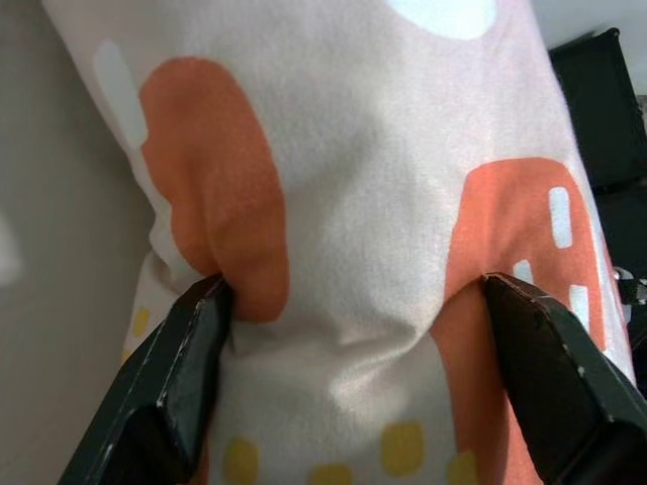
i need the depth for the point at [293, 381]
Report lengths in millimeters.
83 mm
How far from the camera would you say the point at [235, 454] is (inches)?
3 in
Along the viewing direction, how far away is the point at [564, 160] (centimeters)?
12 cm
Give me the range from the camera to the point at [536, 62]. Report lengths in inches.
5 in
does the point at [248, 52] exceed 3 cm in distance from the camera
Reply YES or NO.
YES
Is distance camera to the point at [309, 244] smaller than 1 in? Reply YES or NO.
NO
